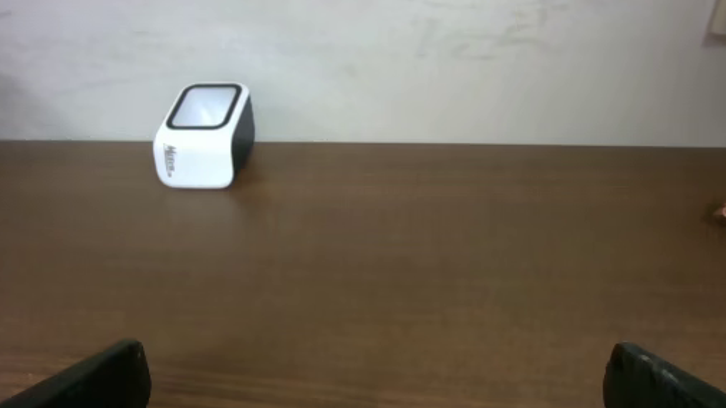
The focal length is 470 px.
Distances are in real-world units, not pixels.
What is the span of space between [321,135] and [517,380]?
436mm

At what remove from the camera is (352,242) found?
16.90 inches

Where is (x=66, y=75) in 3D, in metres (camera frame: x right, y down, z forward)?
(-0.406, -0.177, 0.639)

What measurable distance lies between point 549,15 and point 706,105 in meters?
0.233

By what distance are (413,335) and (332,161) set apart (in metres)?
0.306

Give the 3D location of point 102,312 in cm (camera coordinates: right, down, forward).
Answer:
(-20.1, 8.4, 36.3)

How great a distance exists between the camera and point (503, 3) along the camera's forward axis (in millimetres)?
532

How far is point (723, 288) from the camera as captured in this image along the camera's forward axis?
355mm

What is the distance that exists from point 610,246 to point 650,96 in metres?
0.269

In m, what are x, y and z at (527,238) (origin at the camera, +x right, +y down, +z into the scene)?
(0.152, 0.032, 0.425)

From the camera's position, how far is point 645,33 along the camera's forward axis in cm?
52.9

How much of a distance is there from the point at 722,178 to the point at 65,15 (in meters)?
0.824

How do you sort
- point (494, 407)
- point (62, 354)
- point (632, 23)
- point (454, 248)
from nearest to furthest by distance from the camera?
point (494, 407)
point (62, 354)
point (454, 248)
point (632, 23)

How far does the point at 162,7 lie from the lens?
1.907 ft

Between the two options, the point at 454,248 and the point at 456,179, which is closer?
the point at 454,248

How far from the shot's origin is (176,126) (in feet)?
1.721

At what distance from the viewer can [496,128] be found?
60.9cm

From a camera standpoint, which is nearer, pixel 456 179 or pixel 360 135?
pixel 456 179

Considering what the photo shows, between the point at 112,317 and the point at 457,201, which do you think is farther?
the point at 457,201

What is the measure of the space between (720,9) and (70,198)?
2.486 ft

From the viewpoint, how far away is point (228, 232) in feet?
1.485

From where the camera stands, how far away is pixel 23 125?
686 mm

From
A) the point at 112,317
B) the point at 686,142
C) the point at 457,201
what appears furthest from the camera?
the point at 686,142
